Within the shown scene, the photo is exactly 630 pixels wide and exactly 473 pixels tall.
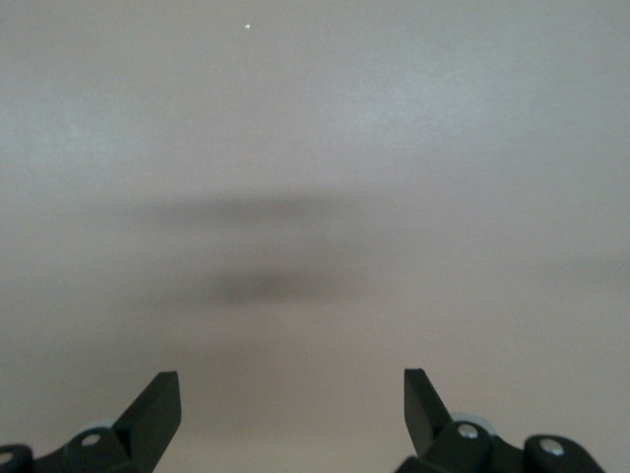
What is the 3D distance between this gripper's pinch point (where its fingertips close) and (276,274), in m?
0.29

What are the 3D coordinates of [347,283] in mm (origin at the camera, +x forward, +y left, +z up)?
(446, -36, -53)

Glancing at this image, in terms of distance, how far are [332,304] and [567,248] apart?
0.27m

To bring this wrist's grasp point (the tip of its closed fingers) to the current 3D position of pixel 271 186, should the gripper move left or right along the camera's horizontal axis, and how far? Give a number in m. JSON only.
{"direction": "left", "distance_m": 0.041}

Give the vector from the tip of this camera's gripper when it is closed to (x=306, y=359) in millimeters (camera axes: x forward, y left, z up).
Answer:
(306, 3, -90)

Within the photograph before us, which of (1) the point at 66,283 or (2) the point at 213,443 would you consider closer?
(1) the point at 66,283

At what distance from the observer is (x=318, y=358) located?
1.537 feet

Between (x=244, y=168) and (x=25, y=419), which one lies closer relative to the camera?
(x=244, y=168)

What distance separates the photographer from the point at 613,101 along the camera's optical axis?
0.39m

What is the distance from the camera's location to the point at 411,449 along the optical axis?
48.1 cm

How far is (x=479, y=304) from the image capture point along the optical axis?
0.44 m

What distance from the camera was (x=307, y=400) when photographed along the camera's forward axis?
0.48 m

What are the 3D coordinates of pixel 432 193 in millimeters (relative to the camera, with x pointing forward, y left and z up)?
(418, -126, 49)

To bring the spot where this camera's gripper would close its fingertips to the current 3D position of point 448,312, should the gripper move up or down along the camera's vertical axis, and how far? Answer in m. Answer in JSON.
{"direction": "down", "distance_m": 0.028}

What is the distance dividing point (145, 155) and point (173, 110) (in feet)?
0.20

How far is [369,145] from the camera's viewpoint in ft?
1.35

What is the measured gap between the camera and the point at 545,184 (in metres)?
0.41

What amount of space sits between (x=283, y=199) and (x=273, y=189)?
0.02m

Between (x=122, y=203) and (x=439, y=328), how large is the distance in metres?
0.40

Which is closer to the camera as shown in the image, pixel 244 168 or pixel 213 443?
pixel 244 168

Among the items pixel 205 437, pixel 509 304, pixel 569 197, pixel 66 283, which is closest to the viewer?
pixel 569 197

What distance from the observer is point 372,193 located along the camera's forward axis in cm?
42.2

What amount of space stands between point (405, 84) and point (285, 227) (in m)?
0.20

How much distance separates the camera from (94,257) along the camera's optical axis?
0.46 m

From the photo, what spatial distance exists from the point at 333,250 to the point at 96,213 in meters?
0.28

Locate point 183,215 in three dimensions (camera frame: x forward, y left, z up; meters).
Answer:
(0.443, 0.156, 0.026)

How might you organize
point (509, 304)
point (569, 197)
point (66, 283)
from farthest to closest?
point (66, 283) → point (509, 304) → point (569, 197)
